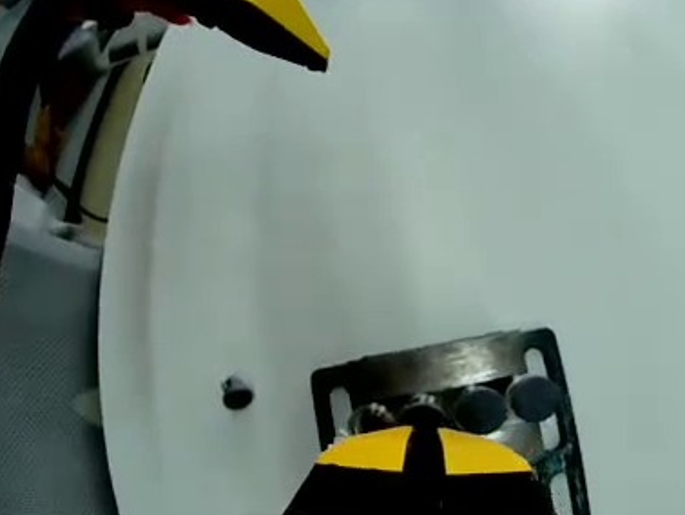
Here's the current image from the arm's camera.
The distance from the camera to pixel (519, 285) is 0.203 m.
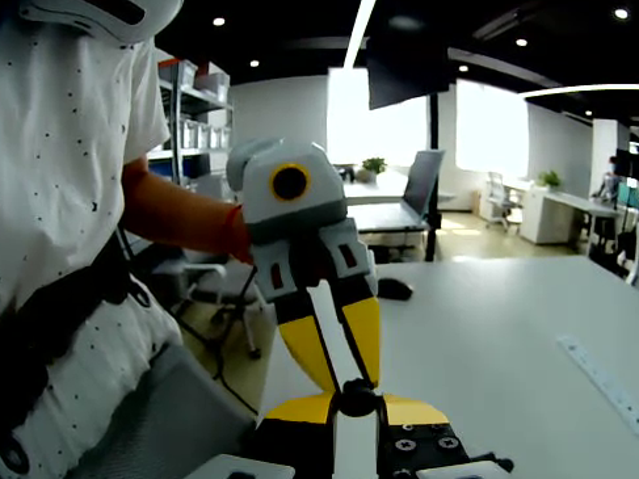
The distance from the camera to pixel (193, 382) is 0.280 m.
